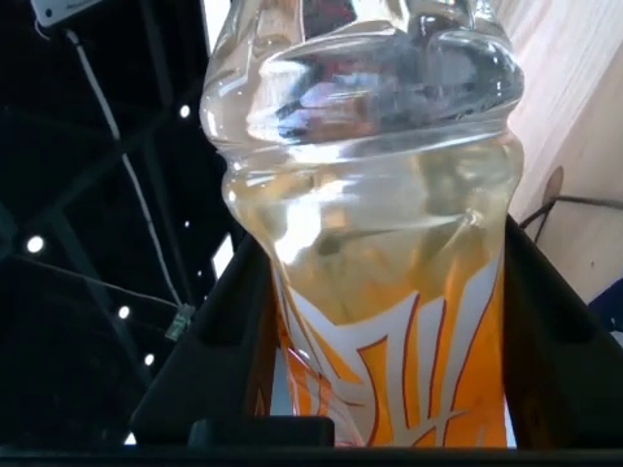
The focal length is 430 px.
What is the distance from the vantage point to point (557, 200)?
385 millimetres

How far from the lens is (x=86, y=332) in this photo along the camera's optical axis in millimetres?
3591

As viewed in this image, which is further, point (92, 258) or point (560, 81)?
point (92, 258)

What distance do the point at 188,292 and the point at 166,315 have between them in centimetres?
29.5

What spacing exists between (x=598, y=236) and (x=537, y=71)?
0.602 feet

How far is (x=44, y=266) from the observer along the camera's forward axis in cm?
315.2

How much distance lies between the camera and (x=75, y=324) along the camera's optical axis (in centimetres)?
349.6

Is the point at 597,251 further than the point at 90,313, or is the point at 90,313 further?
the point at 90,313

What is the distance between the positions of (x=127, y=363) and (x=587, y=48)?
171.82 inches

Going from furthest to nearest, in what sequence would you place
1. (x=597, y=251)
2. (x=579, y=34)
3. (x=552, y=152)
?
(x=552, y=152)
(x=579, y=34)
(x=597, y=251)

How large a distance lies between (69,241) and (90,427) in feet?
5.970

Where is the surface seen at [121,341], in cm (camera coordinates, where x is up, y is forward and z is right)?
(-95.9, 389.9, -166.2)

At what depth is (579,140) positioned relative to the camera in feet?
1.221

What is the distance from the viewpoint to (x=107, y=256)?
3502mm

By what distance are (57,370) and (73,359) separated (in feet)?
0.403

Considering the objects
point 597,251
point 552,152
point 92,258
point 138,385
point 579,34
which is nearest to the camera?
point 597,251

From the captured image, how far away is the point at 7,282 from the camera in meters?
2.993

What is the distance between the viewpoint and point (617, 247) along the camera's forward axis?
25.7 centimetres

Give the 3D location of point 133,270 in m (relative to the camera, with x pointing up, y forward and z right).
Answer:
(-0.316, 3.749, -1.500)

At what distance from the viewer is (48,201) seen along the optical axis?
3.022 meters

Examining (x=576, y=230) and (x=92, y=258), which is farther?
(x=92, y=258)

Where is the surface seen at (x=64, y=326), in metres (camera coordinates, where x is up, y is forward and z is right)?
(-0.713, 3.422, -1.880)

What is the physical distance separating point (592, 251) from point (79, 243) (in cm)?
355.0
